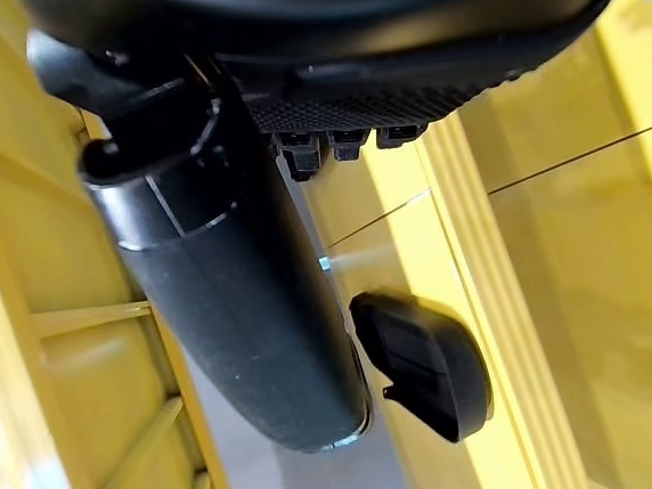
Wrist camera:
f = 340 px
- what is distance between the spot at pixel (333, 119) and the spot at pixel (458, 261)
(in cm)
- 28.4 centimeters
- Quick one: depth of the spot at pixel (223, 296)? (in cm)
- 6.0 centimeters
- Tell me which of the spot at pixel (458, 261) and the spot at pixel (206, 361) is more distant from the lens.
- the spot at pixel (458, 261)
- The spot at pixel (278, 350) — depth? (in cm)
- 6.9 centimeters
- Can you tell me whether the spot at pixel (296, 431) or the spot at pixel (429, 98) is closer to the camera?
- the spot at pixel (429, 98)
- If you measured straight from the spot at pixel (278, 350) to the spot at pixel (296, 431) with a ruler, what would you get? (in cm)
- 2.8 centimeters
